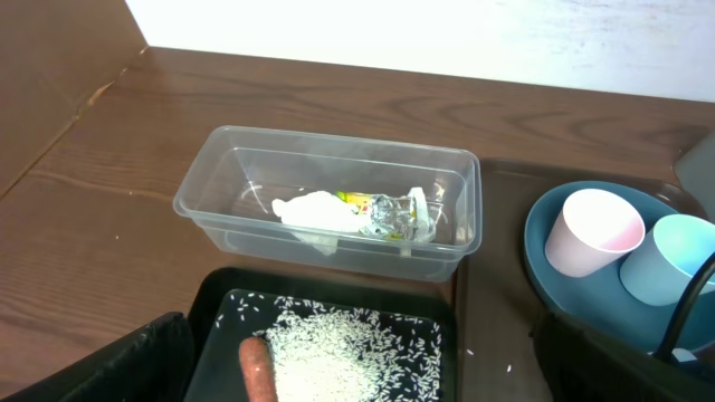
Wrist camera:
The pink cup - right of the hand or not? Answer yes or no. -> Yes.
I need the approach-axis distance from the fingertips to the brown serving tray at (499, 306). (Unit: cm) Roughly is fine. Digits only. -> 24
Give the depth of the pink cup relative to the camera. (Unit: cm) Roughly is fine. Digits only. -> 38
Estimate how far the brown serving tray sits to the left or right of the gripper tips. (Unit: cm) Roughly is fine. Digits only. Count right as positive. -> +15
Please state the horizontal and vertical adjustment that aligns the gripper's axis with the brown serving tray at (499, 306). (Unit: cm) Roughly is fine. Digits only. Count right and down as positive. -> [+15, +21]
